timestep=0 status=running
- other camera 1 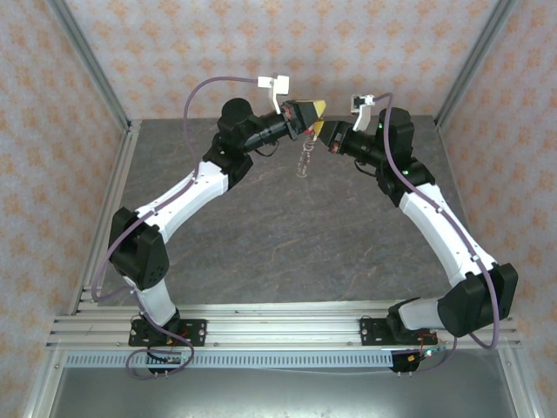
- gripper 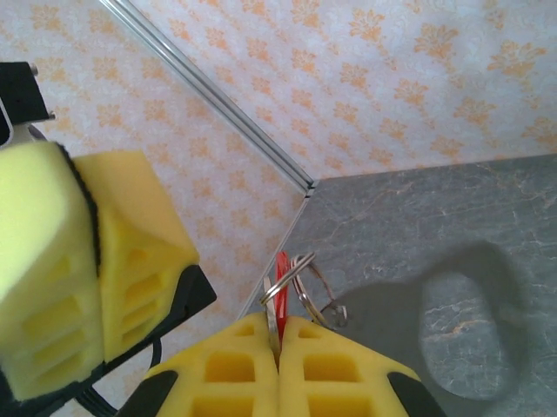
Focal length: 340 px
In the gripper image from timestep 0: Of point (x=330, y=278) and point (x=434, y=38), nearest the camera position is point (x=434, y=38).
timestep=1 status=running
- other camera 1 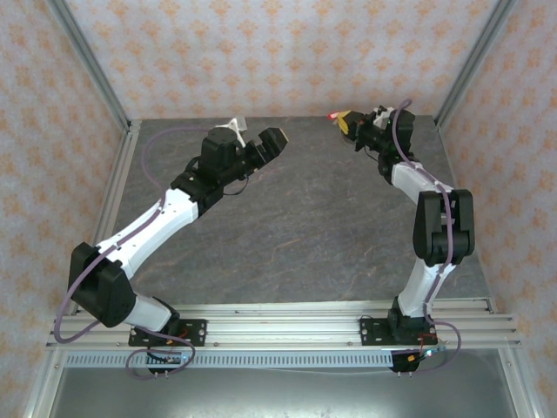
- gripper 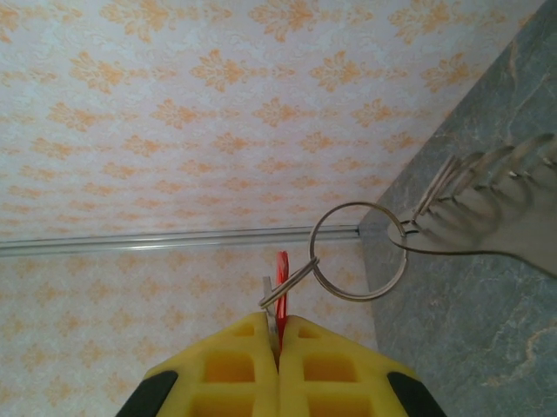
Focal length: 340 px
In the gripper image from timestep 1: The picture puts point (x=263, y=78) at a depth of 36.6 centimeters.
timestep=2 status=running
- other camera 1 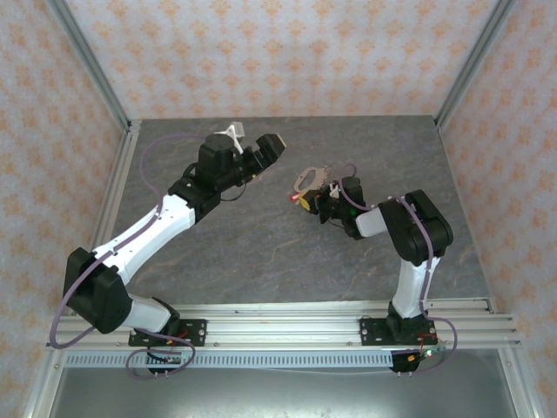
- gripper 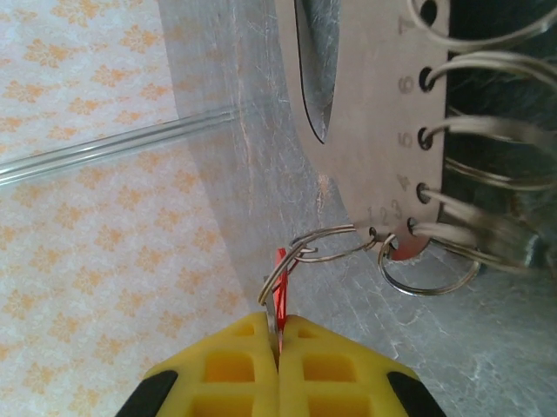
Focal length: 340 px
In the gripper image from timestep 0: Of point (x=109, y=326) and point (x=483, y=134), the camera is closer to point (x=109, y=326).
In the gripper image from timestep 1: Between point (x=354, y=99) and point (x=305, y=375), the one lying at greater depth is point (x=354, y=99).
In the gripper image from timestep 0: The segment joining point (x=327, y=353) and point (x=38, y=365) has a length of 5.9 centimeters.
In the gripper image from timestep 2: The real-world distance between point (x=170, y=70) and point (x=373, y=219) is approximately 57.0 centimeters.
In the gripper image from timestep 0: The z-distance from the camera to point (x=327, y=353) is 7.1 centimeters.
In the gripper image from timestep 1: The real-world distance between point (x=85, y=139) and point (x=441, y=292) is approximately 52.7 centimeters.
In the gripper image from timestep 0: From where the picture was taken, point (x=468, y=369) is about 38.5 centimeters away.
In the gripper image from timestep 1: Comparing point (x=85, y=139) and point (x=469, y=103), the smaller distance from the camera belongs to point (x=469, y=103).
